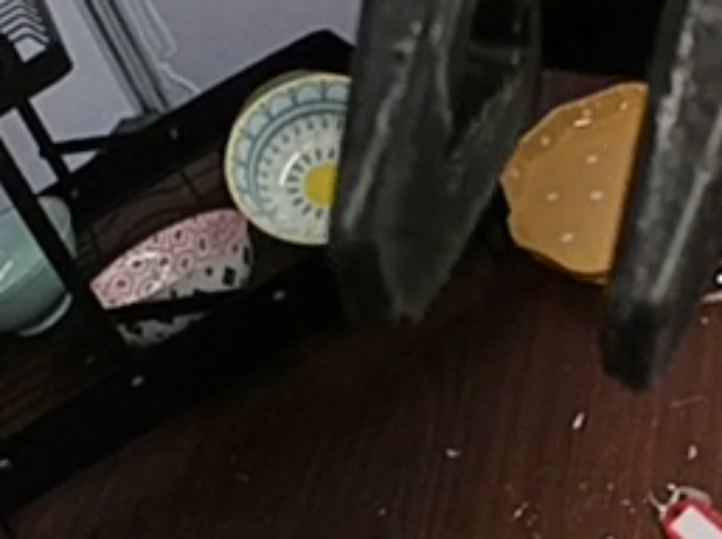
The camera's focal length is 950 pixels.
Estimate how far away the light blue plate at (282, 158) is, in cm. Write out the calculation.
Actual span ~ 10.8 cm
Edges: (271, 234), (293, 76)
Apparent span = sqrt((293 - 271)**2 + (234 - 76)**2) = 160 px
Distance = focal length * actual span / apparent span = 950 * 10.8 / 160 = 64.1 cm
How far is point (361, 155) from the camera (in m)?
0.087
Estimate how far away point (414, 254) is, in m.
0.092
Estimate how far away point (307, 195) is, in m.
0.641
